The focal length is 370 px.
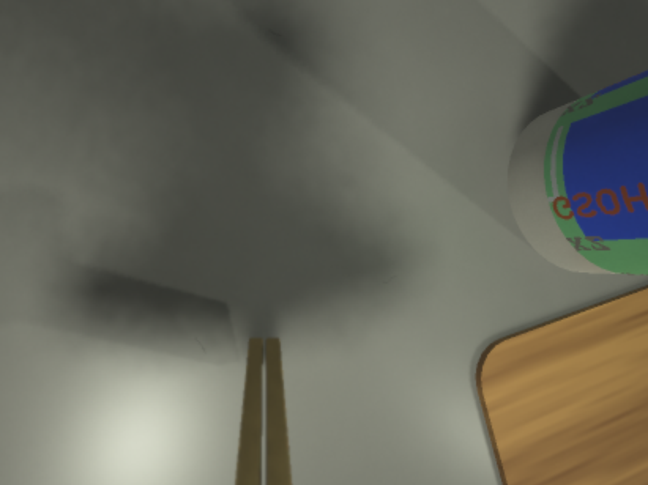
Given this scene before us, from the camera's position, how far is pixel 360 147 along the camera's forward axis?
0.131 metres

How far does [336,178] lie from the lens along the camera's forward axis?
0.418 feet

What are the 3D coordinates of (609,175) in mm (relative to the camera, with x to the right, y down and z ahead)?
(80, -20, 119)

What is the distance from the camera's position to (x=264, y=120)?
0.119 meters

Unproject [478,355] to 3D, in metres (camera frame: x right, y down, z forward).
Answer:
(0.053, 0.040, 0.144)

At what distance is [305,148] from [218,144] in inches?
1.15

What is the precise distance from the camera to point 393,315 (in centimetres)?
13.3

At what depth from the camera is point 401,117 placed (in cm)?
13.7

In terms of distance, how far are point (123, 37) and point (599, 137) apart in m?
0.148

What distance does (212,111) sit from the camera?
0.372ft

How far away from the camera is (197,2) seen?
0.370 ft

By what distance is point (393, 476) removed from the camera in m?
0.130

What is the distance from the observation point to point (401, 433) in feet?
0.432

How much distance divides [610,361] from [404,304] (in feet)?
0.284

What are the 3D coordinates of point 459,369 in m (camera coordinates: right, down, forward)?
(0.045, 0.044, 0.141)
